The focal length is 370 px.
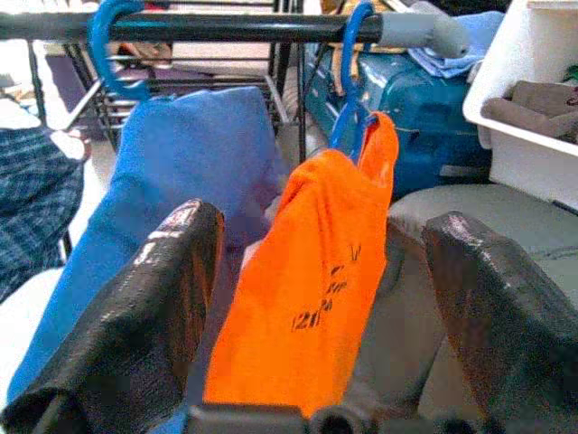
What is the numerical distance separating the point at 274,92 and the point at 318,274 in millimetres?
835

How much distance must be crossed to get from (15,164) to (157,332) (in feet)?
1.47

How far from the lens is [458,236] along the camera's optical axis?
0.08m

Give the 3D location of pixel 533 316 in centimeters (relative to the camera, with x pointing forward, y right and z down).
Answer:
(6.1, 4.1, 1.7)

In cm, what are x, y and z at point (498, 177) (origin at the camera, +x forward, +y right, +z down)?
(63.9, 36.9, -6.4)

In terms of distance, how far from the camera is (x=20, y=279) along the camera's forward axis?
0.40 m

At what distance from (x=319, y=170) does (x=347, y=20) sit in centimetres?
9.8

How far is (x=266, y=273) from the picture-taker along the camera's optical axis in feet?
0.78

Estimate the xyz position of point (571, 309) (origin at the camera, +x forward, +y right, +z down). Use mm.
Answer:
(61, 47, 16)

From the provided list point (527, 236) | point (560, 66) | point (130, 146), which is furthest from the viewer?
point (560, 66)

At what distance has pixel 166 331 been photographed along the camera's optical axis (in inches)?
2.58

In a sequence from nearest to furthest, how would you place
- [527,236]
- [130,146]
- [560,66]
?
1. [130,146]
2. [527,236]
3. [560,66]

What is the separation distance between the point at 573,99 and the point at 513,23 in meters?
0.15

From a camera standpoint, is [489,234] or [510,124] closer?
[489,234]

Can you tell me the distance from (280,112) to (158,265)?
88.1 cm

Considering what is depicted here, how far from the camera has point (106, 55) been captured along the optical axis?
21.3 centimetres

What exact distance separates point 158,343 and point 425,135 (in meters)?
0.68

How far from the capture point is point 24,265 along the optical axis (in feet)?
1.29

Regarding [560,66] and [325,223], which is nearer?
[325,223]

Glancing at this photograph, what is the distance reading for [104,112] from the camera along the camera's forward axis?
115.8cm

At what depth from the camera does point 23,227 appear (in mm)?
401

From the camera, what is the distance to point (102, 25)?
7.98 inches
